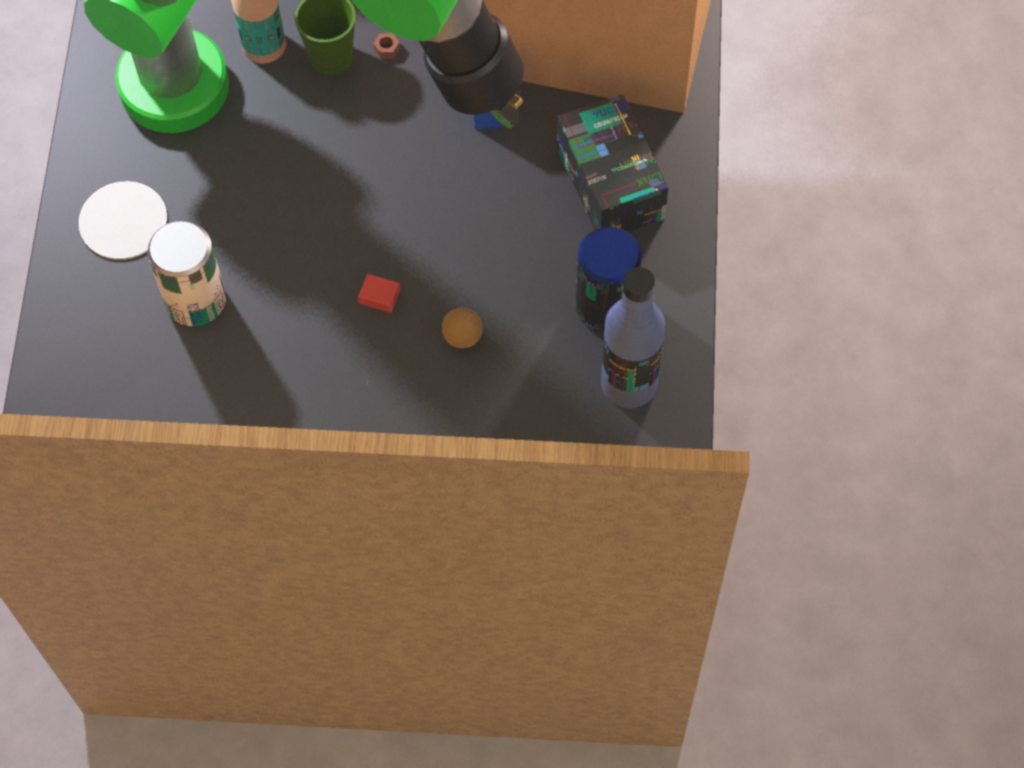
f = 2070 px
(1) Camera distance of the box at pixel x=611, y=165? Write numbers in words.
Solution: Two hundred twenty-three centimetres.
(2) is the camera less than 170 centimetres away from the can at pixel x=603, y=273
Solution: No.
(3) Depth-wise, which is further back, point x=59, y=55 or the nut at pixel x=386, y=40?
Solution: Point x=59, y=55.
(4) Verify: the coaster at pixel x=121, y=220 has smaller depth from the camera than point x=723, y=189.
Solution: Yes.
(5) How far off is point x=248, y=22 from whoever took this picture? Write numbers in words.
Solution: Two hundred thirty centimetres.
